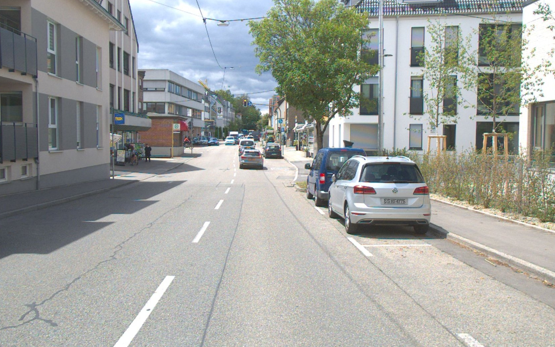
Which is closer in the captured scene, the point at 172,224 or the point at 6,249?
the point at 6,249

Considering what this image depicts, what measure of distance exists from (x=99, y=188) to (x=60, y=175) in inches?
64.1

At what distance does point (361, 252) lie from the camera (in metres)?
9.20

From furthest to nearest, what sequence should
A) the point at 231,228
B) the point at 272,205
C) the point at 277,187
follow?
the point at 277,187
the point at 272,205
the point at 231,228

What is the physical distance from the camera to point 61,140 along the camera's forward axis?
22466mm

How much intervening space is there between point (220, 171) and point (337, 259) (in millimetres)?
30115

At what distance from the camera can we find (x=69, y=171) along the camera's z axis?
23.4 meters

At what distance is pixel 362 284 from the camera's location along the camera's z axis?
6901 millimetres

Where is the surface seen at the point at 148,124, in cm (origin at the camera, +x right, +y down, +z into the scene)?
(-1204, -437, 4991)

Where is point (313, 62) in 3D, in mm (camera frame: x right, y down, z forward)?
(1475, -4329, 21878)

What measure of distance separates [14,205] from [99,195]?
5610mm

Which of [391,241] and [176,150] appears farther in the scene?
[176,150]

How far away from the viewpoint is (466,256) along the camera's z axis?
8.84 m

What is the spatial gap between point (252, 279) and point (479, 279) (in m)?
3.04

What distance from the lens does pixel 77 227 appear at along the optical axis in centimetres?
1162

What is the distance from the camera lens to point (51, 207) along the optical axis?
16.1 meters

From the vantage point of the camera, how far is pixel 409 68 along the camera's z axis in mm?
34562

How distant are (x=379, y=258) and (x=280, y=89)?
642 inches

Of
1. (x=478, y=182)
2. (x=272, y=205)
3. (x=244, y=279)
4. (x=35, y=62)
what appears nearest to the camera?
(x=244, y=279)

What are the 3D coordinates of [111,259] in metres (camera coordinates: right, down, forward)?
(-2.53, 1.24, 8.11)

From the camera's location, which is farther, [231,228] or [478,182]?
[478,182]

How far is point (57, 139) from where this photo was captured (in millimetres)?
22313

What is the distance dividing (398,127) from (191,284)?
29.9m
